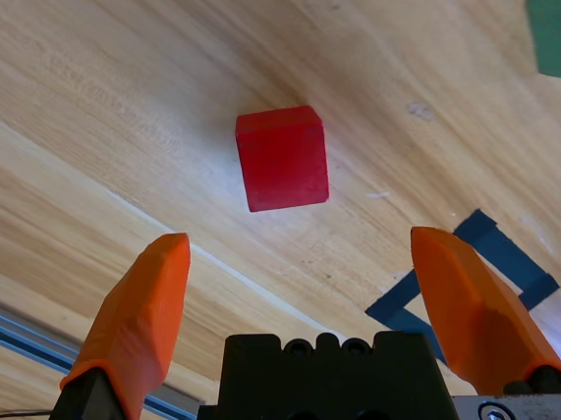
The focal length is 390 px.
Prompt: how far away is the spot at pixel 474,132 from the camera in this shot
Don't use digits.
Response: two hundred twenty-five millimetres

Prompt: Please determine how far apart the spot at pixel 299,136 and the spot at pixel 534,142 are. Don't use digits.
Response: one hundred fifty-three millimetres

Prompt: From where the camera stands, is the spot at pixel 299,136 or the spot at pixel 534,142 closer?
Response: the spot at pixel 299,136

Prompt: What's the depth of the spot at pixel 425,91 in this frame? Don't use digits.
Response: two hundred twelve millimetres

Prompt: the depth at the spot at pixel 269,73? Don't use digits.
Response: two hundred two millimetres

Prompt: Checking: how far is the spot at pixel 218,310 from my camera right now? Don't use digits.
Response: two hundred sixty-four millimetres

Prompt: Let me check the distance from the spot at pixel 269,73 to the spot at pixel 147,142. Don't use digits.
Response: seventy-six millimetres

